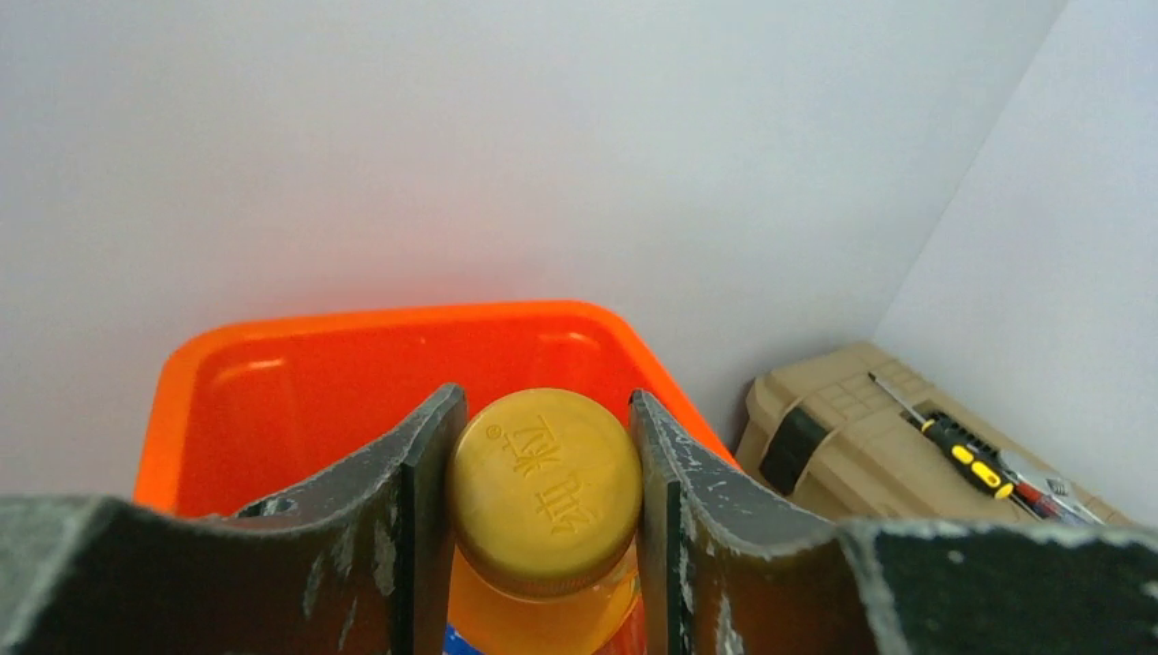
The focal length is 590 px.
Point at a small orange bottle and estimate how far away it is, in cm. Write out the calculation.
Pixel: (544, 478)
Endpoints: (453, 523), (637, 521)
Size in the image = √((637 - 453)² + (523 - 521)²) = 184 px
Physical size ≈ 3.4 cm
Distance from the camera = focal length × physical size / size in the image = 590 × 3.4 / 184 = 10.9 cm
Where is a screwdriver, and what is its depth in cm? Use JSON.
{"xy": [967, 450], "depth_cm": 62.5}
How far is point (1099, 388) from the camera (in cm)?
65.3
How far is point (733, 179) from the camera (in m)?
0.551
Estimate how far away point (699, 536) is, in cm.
6.8
